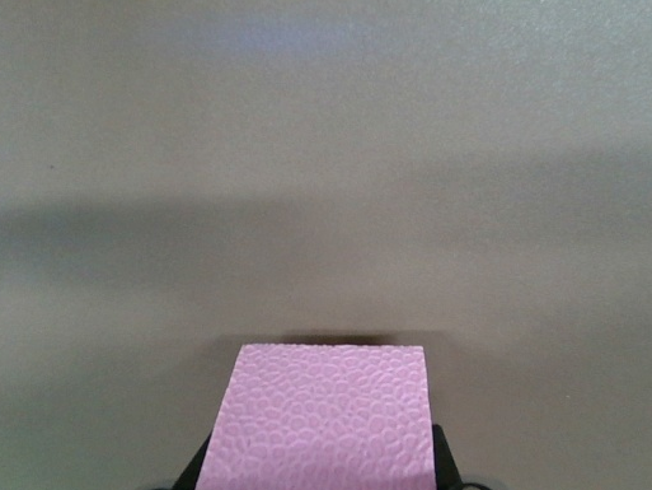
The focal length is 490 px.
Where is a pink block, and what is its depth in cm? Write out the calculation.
Pixel: (322, 432)
Edge pixels: (213, 429), (430, 431)
Size in pixels = sqrt((430 - 213)^2 + (431 - 429)^2) = 217 px
Actual size: about 5.7 cm
Distance from the camera = focal length * actual size / size in pixels = 490 * 5.7 / 217 = 12.9 cm
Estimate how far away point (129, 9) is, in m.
0.151
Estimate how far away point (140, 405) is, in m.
0.192
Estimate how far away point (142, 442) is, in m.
0.196
